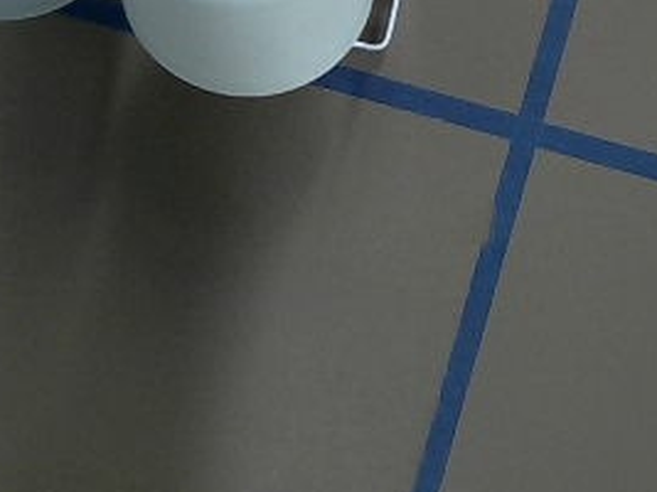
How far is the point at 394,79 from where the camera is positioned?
42.1 cm

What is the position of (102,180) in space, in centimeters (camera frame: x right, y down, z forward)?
(-8.3, -2.4, 42.6)

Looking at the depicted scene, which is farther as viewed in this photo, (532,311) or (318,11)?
(532,311)

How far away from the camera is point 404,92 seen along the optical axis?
1.381 feet

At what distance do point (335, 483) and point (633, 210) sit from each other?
15.1 cm

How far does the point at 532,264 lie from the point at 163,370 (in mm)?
143

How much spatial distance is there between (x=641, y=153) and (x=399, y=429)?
5.42 inches

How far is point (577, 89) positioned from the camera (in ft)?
1.377

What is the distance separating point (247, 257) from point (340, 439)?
3.01 inches

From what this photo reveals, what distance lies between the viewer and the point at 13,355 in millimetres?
435

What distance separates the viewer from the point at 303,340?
43.2 centimetres

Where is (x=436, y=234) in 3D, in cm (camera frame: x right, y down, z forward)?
(4.1, -0.4, 42.7)

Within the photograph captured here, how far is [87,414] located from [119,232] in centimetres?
6.8

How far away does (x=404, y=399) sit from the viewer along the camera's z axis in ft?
1.424

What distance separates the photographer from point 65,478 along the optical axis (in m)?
0.439

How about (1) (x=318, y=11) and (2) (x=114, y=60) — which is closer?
(1) (x=318, y=11)

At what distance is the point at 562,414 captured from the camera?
434mm

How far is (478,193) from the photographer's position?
1.394 feet

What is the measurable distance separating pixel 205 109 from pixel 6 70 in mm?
74

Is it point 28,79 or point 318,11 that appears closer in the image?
point 318,11

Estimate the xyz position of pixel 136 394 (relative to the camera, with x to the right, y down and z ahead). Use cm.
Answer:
(-7.0, 5.4, 43.5)
